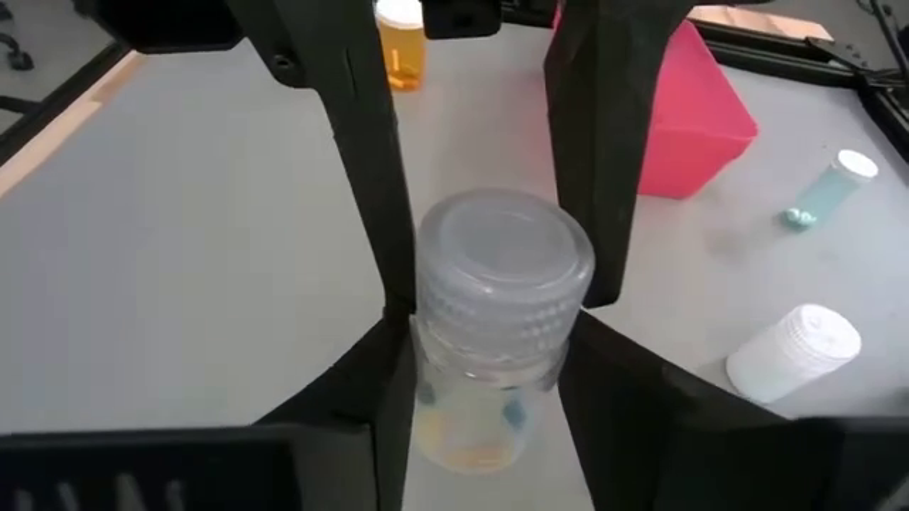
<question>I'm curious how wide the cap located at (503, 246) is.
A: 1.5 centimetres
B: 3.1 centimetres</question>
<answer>B</answer>
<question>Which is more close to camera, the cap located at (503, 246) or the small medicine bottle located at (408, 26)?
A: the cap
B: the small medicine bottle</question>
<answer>A</answer>
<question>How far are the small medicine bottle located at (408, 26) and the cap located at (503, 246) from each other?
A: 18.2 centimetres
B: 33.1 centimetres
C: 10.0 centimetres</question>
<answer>B</answer>
